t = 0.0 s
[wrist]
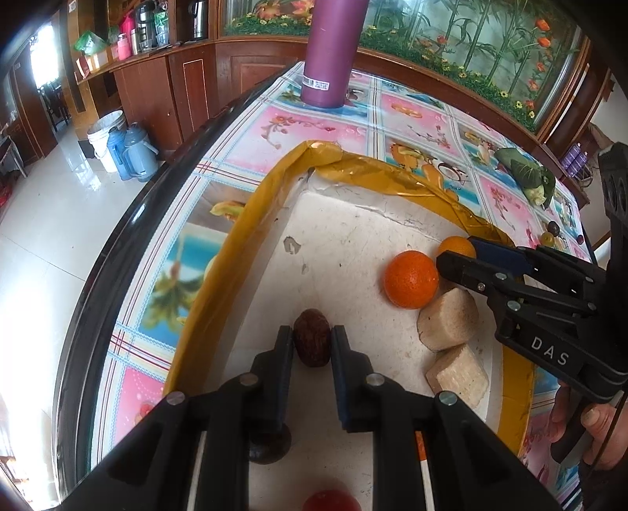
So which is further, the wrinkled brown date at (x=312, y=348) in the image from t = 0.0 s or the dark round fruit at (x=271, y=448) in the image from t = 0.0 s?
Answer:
the wrinkled brown date
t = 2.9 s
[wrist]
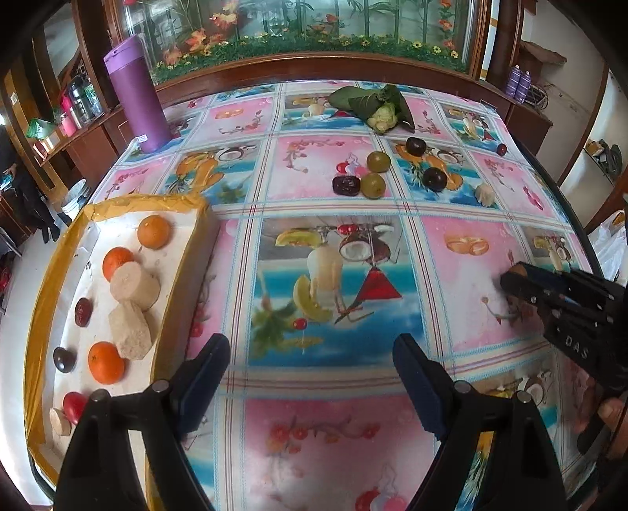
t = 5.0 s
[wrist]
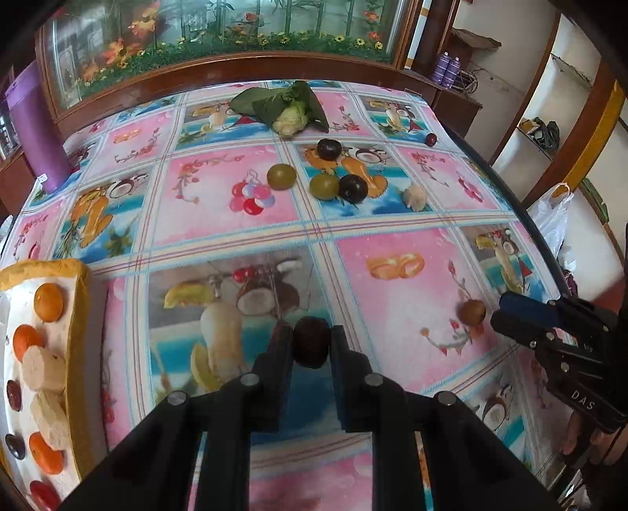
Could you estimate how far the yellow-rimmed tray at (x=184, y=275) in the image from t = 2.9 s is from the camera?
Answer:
about 5.7 inches
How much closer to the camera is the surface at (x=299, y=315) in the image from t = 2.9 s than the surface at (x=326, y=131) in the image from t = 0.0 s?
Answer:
2.7 inches
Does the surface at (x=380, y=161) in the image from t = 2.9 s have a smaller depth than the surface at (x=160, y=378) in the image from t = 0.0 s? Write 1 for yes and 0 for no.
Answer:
0
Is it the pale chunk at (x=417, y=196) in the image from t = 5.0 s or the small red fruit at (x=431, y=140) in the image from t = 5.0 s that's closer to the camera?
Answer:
the pale chunk
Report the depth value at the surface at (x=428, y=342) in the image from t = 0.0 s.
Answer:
about 5.1 inches
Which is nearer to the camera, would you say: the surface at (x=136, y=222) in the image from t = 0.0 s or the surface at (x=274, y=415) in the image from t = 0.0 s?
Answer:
the surface at (x=274, y=415) in the image from t = 0.0 s
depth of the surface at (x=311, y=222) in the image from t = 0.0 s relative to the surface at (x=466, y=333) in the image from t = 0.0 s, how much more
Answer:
about 1.8 inches
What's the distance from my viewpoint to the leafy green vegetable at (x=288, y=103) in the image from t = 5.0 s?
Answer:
about 9.1 inches
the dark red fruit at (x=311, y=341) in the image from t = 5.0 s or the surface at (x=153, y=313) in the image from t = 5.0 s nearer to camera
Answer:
the dark red fruit at (x=311, y=341) in the image from t = 5.0 s
